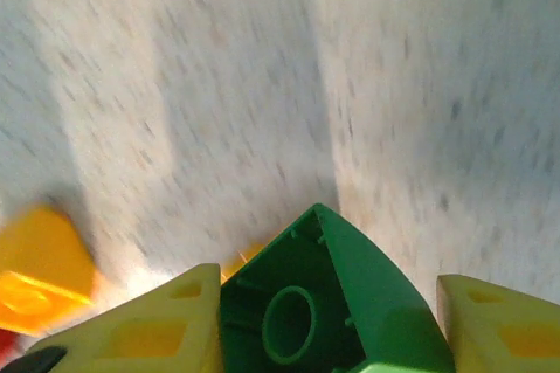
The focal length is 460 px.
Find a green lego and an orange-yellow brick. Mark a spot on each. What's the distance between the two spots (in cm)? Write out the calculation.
Green lego: at (326, 324), depth: about 7.9 cm
Orange-yellow brick: at (30, 277), depth: about 15.2 cm
Offset across the image: about 10.2 cm
Depth offset = 15.2 - 7.9 = 7.3 cm
Distance = sqrt(offset across the image^2 + depth offset^2) = sqrt(10.2^2 + 7.3^2) = 12.5 cm
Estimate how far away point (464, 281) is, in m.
0.08
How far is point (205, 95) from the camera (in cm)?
16.5
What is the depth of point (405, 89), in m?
0.15
